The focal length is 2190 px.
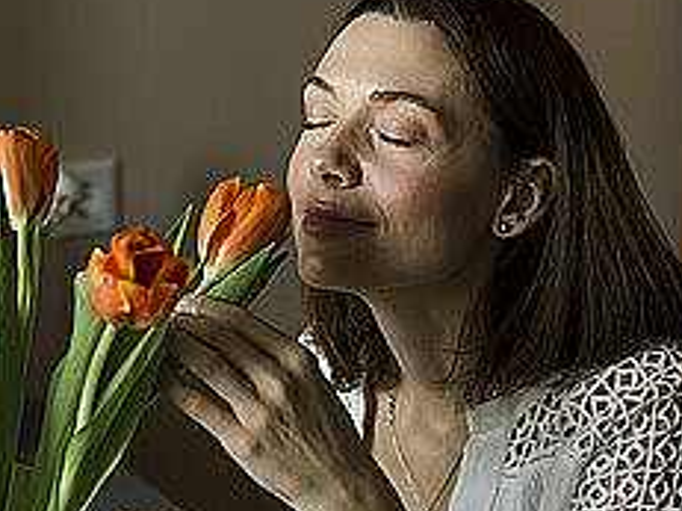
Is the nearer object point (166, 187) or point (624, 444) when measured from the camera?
point (624, 444)

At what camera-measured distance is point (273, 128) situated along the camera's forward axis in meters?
2.31

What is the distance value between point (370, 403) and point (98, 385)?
0.46 meters

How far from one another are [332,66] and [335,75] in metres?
0.01

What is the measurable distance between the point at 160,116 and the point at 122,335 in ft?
3.66

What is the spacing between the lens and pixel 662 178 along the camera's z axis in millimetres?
2619

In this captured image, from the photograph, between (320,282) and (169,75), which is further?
(169,75)

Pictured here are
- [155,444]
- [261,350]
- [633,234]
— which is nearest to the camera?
[261,350]

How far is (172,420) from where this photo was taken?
2158mm

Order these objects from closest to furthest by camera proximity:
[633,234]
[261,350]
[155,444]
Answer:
[261,350] → [633,234] → [155,444]

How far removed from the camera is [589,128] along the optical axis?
1415 millimetres

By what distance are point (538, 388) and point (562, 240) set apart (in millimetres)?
102

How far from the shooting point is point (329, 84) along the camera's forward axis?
1405 mm

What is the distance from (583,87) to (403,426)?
11.2 inches

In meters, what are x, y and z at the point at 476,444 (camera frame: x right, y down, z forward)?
(0.09, 0.13, 1.46)

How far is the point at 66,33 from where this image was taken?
2168 millimetres

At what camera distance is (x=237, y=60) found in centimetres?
228

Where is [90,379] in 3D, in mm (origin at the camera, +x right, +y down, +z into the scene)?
(-131, 65, 1140)

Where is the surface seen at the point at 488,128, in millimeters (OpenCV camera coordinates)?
(92, -80, 1395)

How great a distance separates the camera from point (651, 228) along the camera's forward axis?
1.43 m

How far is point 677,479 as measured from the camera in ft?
4.35

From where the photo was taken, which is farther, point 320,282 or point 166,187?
point 166,187

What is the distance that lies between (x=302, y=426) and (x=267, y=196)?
135 mm
